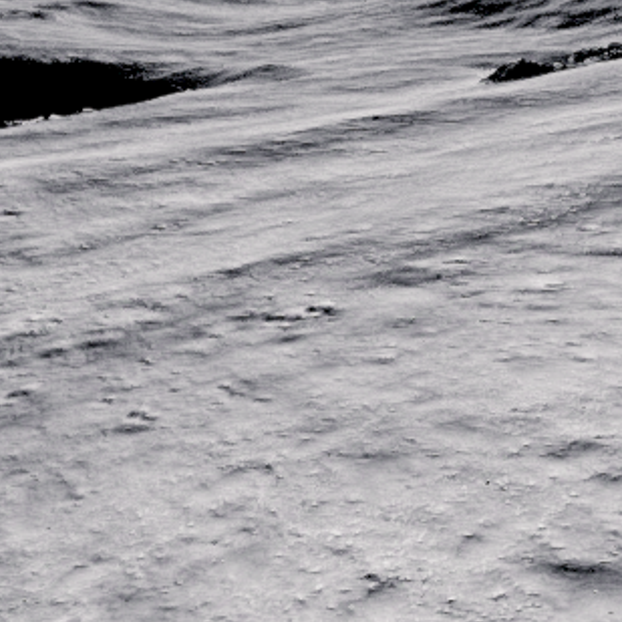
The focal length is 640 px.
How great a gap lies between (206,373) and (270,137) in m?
41.7

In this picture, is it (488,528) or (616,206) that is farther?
(616,206)

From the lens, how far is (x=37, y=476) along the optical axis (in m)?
12.9

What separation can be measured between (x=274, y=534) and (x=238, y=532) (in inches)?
23.9

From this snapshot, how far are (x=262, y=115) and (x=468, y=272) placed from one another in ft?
226

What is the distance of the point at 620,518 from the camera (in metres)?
7.79

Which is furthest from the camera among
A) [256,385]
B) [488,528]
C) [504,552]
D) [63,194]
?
[63,194]

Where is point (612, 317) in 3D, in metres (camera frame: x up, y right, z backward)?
(-0.11, 6.71, -13.51)

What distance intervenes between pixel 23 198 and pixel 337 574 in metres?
41.0

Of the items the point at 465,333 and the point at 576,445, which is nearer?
the point at 576,445

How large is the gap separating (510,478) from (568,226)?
13.2 metres

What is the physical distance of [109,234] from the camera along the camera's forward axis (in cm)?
3410

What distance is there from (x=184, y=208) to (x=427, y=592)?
105 ft

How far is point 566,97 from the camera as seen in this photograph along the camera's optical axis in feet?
174

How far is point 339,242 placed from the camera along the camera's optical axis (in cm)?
2411

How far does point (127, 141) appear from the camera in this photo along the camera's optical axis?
73.6 m

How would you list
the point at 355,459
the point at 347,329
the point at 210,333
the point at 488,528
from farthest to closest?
the point at 210,333
the point at 347,329
the point at 355,459
the point at 488,528

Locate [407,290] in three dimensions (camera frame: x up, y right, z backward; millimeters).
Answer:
(503, 2742, -17775)

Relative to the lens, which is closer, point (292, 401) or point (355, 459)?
point (355, 459)

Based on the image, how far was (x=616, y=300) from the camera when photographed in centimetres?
1426

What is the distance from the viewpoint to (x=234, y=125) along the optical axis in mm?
75861

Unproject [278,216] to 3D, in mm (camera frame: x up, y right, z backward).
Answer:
(4174, -1221, -31276)

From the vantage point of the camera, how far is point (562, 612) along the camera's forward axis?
6.63m
